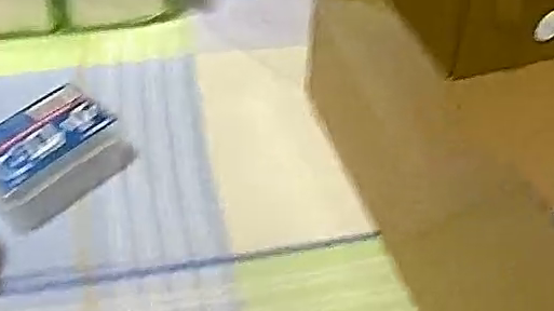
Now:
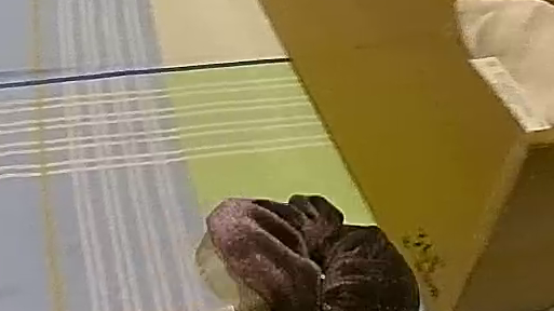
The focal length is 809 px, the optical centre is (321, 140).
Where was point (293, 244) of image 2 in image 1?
moved
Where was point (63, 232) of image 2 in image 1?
out of view
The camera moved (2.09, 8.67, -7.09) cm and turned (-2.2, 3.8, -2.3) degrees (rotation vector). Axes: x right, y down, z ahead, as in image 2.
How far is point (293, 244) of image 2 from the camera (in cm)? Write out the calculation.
In image 1: it moved, so can't triangulate
Depth by eye ≈ 16.1 cm
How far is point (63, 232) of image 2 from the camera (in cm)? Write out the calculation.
In image 1: out of view, so can't triangulate
Depth by eye ≈ 38.7 cm
